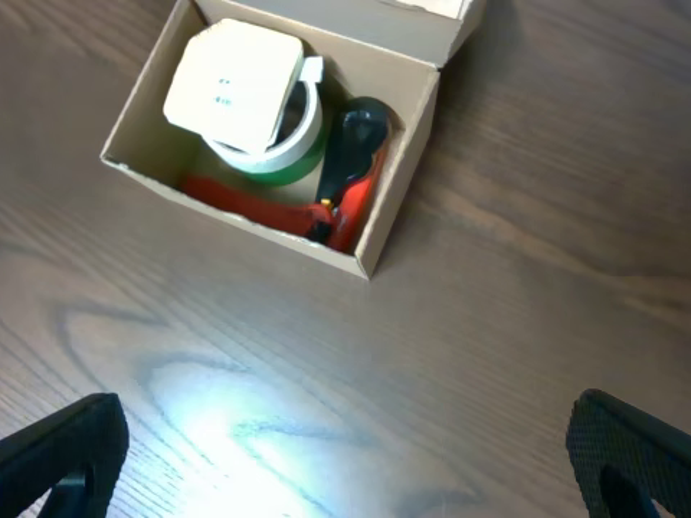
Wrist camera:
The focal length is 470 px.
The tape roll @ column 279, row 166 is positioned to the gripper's left.
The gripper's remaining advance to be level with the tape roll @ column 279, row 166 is 26.6 cm.
